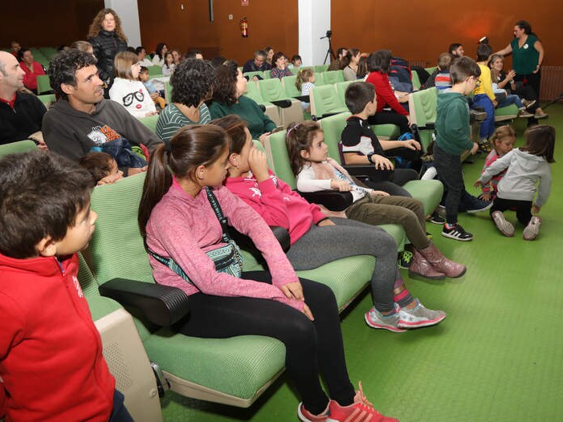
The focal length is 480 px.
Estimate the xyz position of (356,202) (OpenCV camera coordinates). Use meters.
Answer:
(0.42, -0.05, 2.68)

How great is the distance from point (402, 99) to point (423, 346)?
4521mm

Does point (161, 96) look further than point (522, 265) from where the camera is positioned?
Yes

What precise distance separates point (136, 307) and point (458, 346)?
1.52m

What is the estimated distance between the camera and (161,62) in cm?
1061

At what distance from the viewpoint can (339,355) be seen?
177cm

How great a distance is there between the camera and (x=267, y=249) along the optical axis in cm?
188

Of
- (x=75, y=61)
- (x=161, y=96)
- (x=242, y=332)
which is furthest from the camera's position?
(x=161, y=96)

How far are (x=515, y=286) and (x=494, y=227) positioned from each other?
96 cm

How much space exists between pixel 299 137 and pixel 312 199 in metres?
0.34

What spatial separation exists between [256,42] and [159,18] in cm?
371

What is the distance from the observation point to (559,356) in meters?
2.20

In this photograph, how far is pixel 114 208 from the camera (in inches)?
68.3

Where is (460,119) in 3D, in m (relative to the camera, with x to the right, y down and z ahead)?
(1.23, -0.63, 3.36)

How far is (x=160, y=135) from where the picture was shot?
9.48 ft

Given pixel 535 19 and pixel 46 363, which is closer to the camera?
pixel 46 363

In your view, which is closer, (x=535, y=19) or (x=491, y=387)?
(x=491, y=387)

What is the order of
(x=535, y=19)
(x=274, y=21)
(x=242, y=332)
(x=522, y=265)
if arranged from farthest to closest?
1. (x=274, y=21)
2. (x=535, y=19)
3. (x=522, y=265)
4. (x=242, y=332)

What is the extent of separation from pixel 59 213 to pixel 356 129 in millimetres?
2363

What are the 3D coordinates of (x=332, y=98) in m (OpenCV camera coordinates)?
(0.58, -1.29, 5.52)

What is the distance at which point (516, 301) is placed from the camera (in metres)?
2.66

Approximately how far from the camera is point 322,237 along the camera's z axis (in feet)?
7.31

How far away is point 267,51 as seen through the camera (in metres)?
10.1
